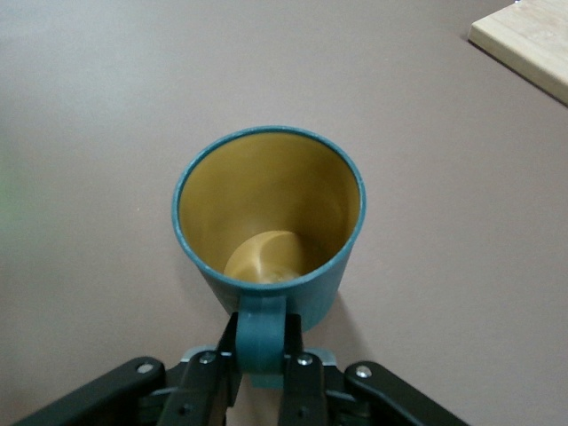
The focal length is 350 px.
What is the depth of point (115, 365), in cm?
22.9
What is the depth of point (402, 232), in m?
0.252
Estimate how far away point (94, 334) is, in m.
0.242
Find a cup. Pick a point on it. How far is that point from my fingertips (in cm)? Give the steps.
Where the fingertips would meet: at (265, 346), depth ≈ 16.4 cm
Cup: at (269, 203), depth ≈ 20.8 cm
Ahead = object depth − fingertip depth = 20.8 − 16.4 = 4.4 cm
Right of the fingertips ≈ 0.0 cm
Down from the fingertips ≈ -7.0 cm
Distance = √(ahead² + right² + down²) = √(4.4² + 0.0² + (-7.0)²) = 8.3 cm
